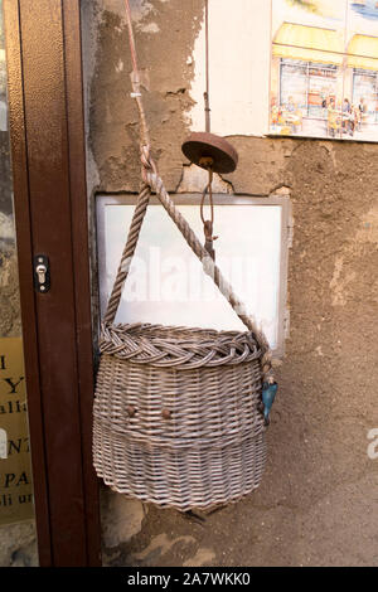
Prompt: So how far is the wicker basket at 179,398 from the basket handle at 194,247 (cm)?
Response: approx 28.6 cm

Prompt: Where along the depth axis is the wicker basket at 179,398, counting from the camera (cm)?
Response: It's roughly 88.0 cm from the lens.

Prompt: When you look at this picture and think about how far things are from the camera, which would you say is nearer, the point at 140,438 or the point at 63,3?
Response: The point at 140,438 is the nearer one.

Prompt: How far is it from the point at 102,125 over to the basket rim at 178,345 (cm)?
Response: approx 62.8 cm

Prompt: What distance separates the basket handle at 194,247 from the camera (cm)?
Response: The camera is 89.4 cm from the basket handle at 194,247.

